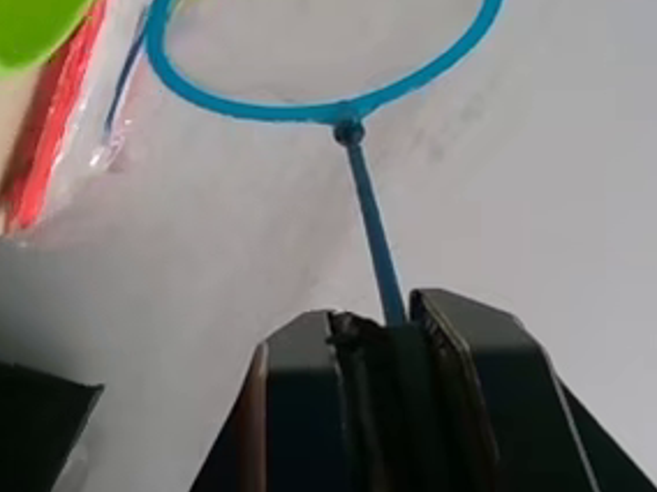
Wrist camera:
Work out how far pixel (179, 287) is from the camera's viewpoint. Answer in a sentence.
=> Its depth is about 874 millimetres.
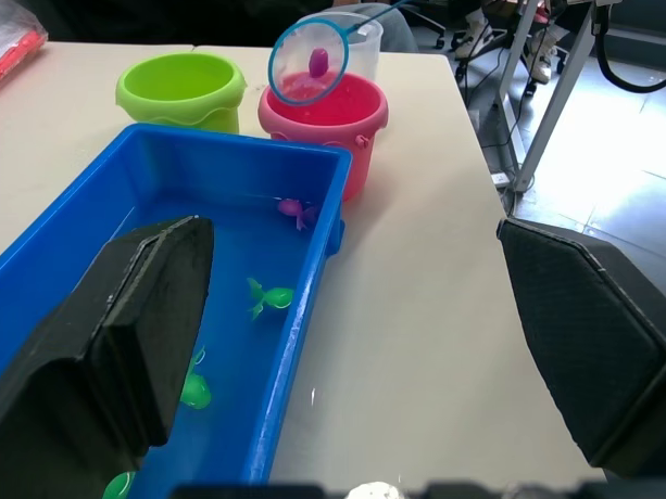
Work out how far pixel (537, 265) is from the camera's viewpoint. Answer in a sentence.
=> Its depth is about 84 millimetres.
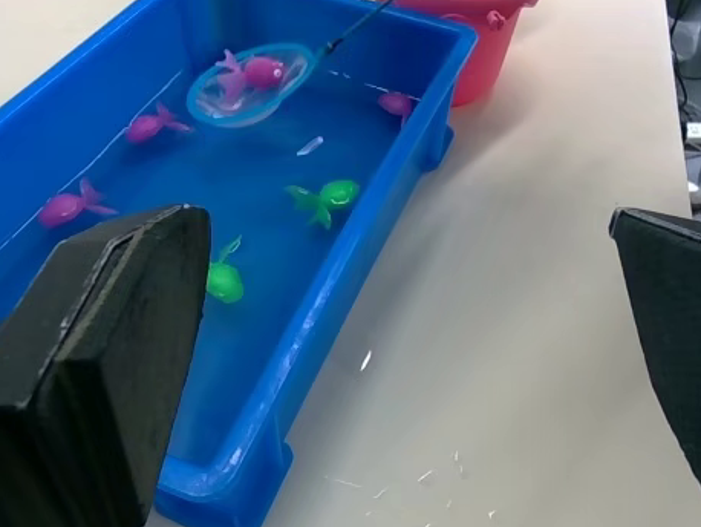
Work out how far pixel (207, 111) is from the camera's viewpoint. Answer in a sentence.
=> Its depth is about 358 millimetres.
